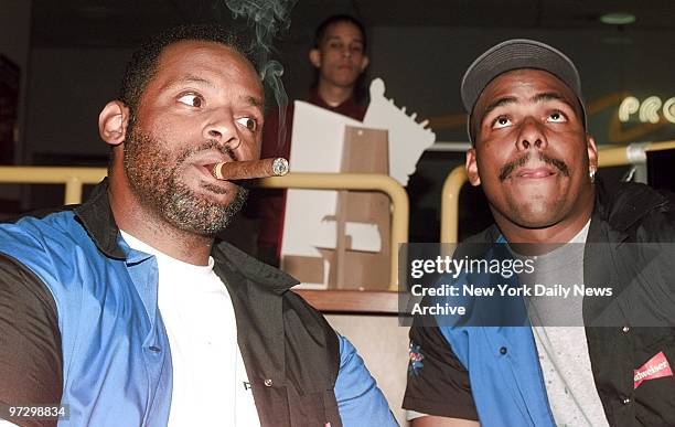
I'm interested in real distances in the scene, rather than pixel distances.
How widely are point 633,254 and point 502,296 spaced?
1.00ft

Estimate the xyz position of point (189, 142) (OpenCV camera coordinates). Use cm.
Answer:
(-29, -14, 166)

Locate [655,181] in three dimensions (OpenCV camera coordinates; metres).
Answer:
(0.77, -0.08, 2.09)

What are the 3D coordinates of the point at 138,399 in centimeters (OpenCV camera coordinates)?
(-33, 30, 141)

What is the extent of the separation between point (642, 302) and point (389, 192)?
29.4 inches

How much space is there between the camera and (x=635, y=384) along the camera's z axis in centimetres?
179

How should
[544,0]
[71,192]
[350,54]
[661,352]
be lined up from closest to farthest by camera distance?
[661,352], [71,192], [350,54], [544,0]

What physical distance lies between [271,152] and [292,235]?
0.43 m

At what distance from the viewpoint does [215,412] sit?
5.02 feet

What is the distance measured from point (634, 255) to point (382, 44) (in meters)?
5.09

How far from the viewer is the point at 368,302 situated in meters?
2.15

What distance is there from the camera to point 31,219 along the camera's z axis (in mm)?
1530

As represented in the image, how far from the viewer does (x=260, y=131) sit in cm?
180

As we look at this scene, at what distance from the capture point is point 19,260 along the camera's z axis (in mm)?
1376

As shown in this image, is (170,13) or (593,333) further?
(170,13)

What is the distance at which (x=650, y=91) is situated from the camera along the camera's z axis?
21.6ft

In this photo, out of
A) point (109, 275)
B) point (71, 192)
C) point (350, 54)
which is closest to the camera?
point (109, 275)

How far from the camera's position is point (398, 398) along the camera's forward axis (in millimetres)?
2172

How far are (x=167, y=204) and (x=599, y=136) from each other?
17.7ft

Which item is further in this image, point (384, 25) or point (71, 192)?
point (384, 25)

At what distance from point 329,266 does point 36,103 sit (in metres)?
5.44

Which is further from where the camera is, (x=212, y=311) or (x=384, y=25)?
(x=384, y=25)

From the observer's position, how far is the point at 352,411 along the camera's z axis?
5.70ft
